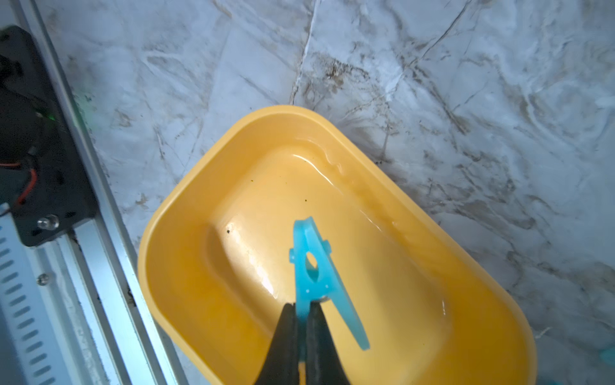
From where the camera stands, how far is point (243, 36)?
219mm

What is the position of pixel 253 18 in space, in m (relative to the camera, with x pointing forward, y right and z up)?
(0.220, -0.050, 0.165)

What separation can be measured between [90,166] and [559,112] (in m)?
0.458

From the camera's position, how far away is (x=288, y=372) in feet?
0.197

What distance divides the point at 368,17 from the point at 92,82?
288 mm

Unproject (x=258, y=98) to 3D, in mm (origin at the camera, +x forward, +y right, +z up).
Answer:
(214, -45, 85)

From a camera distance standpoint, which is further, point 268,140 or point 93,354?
point 93,354

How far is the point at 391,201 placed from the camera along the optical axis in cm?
15.0

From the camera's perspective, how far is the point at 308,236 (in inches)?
3.47

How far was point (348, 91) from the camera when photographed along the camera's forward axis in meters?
0.213

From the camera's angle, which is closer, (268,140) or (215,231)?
(268,140)

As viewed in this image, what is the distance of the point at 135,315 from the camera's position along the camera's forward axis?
203 mm

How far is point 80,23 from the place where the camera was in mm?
225

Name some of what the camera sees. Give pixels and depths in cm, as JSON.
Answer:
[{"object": "clothespin", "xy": [306, 240], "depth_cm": 8.8}, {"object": "storage box", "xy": [179, 266], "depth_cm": 16.9}, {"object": "rail", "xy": [99, 266], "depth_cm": 20.6}]

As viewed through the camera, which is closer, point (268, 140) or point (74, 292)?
point (268, 140)

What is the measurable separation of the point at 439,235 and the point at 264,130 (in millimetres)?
137

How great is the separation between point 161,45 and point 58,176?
6.07 inches

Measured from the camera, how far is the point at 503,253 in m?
0.199
